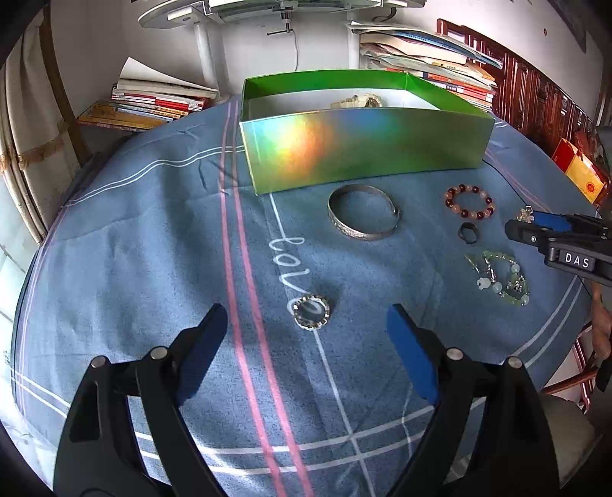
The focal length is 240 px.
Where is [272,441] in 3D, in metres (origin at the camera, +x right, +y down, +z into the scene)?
(-0.017, 0.106, 0.090)

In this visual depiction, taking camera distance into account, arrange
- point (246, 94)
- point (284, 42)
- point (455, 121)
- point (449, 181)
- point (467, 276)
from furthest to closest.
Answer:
point (284, 42) > point (246, 94) > point (449, 181) > point (455, 121) > point (467, 276)

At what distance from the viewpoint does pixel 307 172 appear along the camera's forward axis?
20.0 cm

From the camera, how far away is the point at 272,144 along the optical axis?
17.2cm

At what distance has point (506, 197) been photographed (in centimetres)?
19.8

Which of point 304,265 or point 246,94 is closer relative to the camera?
point 304,265

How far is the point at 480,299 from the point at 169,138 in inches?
18.73

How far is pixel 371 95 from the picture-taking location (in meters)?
0.280

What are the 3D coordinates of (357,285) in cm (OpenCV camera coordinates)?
(3.4, 2.8, 15.0)

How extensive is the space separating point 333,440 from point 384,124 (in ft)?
0.740

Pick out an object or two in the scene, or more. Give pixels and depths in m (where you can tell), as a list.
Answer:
- round sparkly brooch [311,312]: 0.140 m
- gold flower brooch [526,214]
- pale watch [362,101]: 0.283 m
- shiny green box [360,149]: 0.190 m
- dark ring [469,232]
- silver bangle [363,212]

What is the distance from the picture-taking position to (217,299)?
14.6 cm

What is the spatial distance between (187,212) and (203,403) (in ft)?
0.550

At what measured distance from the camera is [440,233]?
0.566 ft

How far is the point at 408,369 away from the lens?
0.264 feet

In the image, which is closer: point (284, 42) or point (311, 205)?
point (311, 205)

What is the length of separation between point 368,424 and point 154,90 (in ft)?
1.744

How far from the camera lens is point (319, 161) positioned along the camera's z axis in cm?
19.4
